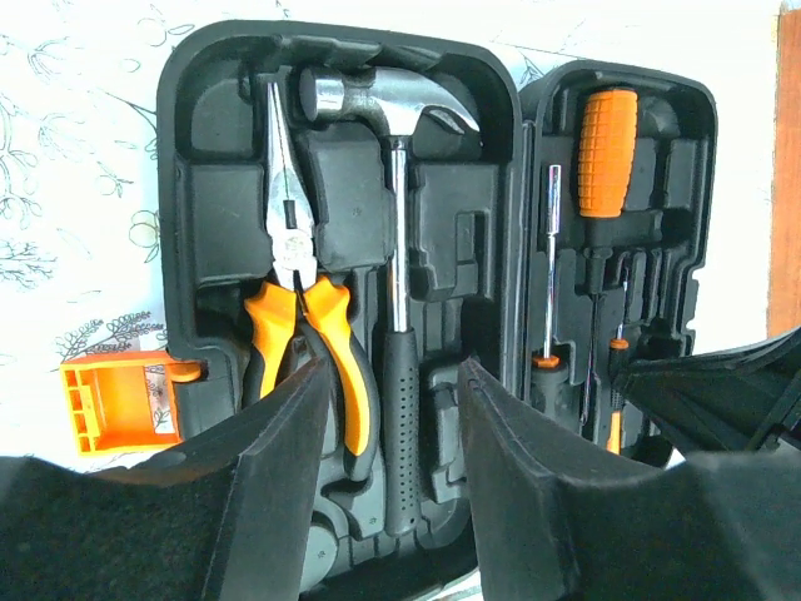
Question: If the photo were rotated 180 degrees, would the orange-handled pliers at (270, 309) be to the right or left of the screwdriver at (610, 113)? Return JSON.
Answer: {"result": "right"}

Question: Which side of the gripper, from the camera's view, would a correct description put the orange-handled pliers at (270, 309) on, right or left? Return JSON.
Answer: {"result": "left"}

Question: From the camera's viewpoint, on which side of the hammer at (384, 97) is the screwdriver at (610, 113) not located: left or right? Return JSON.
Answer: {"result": "left"}

